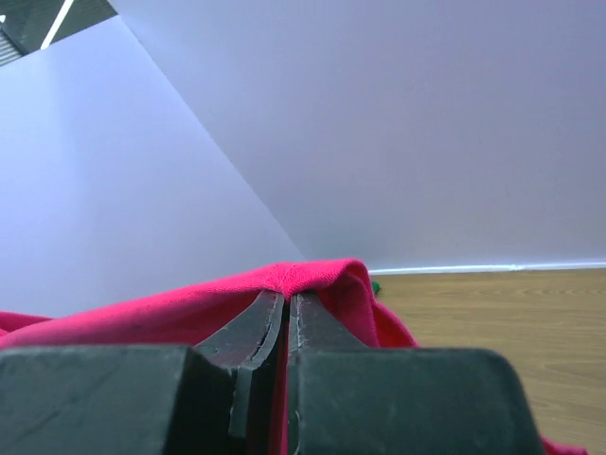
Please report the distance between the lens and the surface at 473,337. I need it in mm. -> 753 mm
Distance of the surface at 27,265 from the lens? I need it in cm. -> 72 cm
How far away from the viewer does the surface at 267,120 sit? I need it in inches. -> 35 in
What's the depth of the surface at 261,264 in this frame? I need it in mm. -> 1106 mm
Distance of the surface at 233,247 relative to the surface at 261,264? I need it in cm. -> 11 cm
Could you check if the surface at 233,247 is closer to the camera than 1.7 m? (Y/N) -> Y
